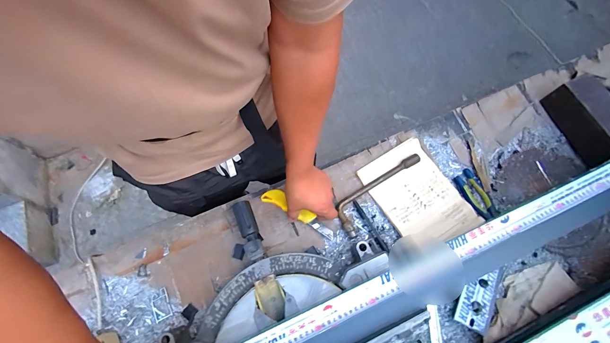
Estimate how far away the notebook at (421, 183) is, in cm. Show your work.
Edges: (382, 154), (451, 239)
True span across the line of sight ~ 25.8 cm
Span in the image = sqrt((451 - 382)**2 + (239 - 154)**2) = 109 px
Focal length ~ 270 px
Depth = focal length * true span / span in the image = 270 * 25.8 / 109 = 63.9 cm
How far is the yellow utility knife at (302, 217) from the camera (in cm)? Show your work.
Edges: (262, 193), (334, 235)
True span across the line of sight ~ 18.9 cm
Span in the image = sqrt((334 - 262)**2 + (235 - 193)**2) = 83 px
Depth = focal length * true span / span in the image = 270 * 18.9 / 83 = 61.5 cm
